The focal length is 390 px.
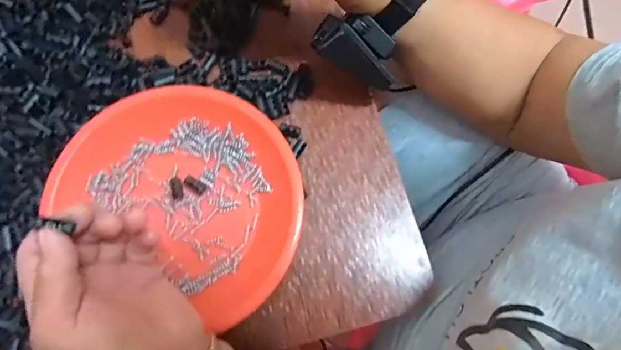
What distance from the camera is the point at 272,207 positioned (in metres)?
0.31

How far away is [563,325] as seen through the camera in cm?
18.1

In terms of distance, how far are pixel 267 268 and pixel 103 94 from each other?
19.8 centimetres

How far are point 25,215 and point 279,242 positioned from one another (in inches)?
8.03

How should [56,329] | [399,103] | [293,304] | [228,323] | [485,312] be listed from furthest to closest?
[399,103], [293,304], [228,323], [485,312], [56,329]

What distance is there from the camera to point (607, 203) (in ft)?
0.62

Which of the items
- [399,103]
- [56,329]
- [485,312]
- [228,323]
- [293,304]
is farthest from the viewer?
[399,103]

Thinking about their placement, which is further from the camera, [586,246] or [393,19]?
[393,19]

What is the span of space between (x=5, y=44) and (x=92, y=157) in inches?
4.95

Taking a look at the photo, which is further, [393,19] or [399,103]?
[399,103]

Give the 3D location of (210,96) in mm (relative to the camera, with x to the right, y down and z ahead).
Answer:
(-83, -65, 320)

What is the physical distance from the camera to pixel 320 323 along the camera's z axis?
298 mm

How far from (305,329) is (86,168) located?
21.6cm

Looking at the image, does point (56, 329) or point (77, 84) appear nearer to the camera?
point (56, 329)

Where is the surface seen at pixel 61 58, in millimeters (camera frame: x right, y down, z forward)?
(-211, -98, 326)

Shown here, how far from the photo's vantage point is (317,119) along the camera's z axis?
346mm

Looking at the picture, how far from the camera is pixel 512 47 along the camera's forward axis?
29.5 centimetres

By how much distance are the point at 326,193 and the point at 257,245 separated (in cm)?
7.2

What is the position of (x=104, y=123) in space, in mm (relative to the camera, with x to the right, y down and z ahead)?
(-168, -42, 316)

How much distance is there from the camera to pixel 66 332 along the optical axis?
0.623ft

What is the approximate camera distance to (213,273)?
30.2 centimetres

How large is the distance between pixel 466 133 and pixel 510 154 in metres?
0.05

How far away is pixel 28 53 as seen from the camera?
32.7 cm
